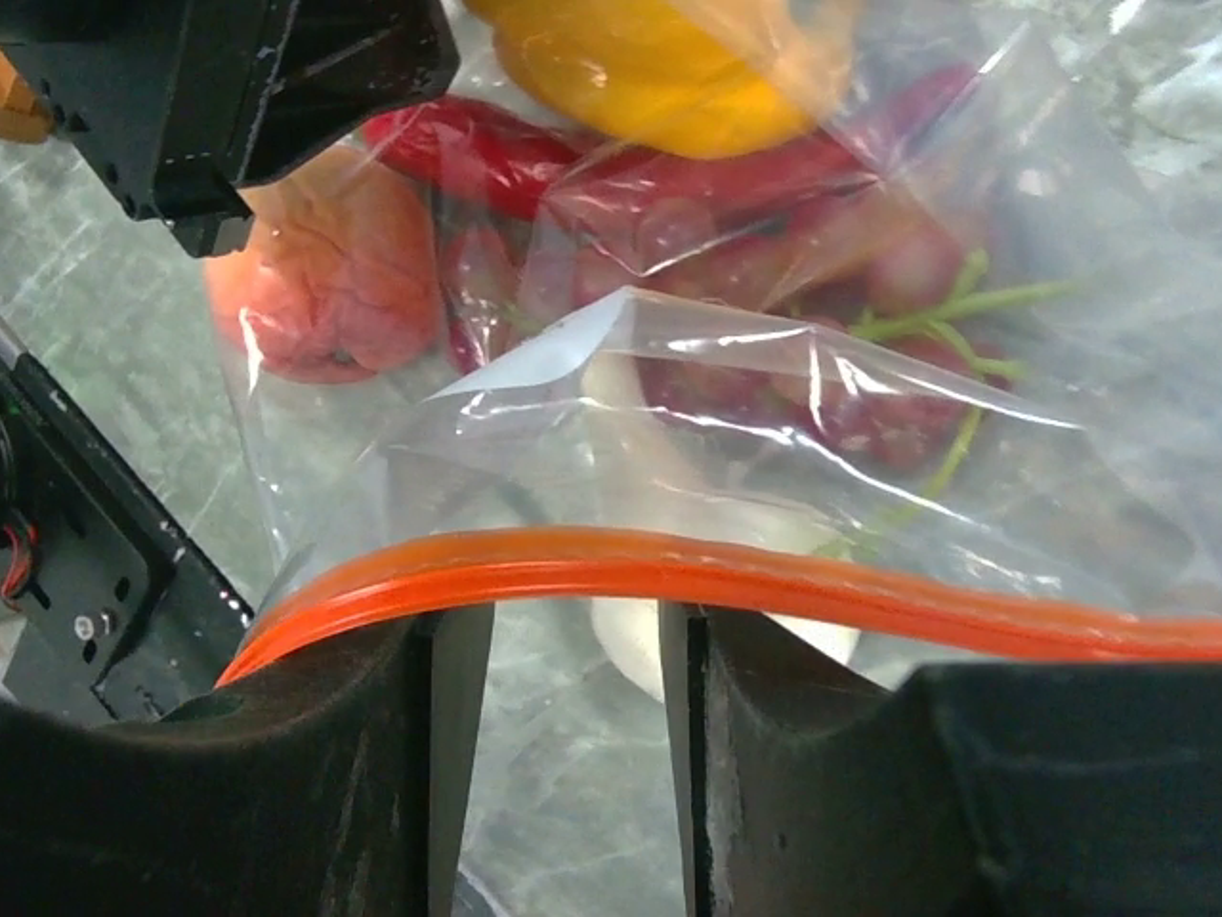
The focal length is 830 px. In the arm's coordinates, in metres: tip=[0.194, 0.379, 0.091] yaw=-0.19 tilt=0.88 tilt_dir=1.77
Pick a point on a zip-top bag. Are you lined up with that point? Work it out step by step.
Zip-top bag: at (1117, 384)
Going straight down, the gripper lands at: (714, 504)
Gap right in the picture ≈ 0.093 m
Gap up in the picture ≈ 0.032 m
Picture right, in the arm's axes = (cos(yaw), sin(yaw)) = (cos(-0.19), sin(-0.19)) = (0.982, -0.189)
Picture up, in the arm's axes = (-sin(yaw), cos(yaw)) = (0.189, 0.982)
Move = gap right * picture right + gap up * picture up = 0.093 * (0.982, -0.189) + 0.032 * (0.189, 0.982) = (0.097, 0.014) m
Goal = tip + move = (0.194, 0.379) + (0.097, 0.014) = (0.291, 0.393) m
Length of the move = sqrt(0.097^2 + 0.014^2) = 0.098 m
Lined up (within 0.02 m)? 0.098 >= 0.02, so no
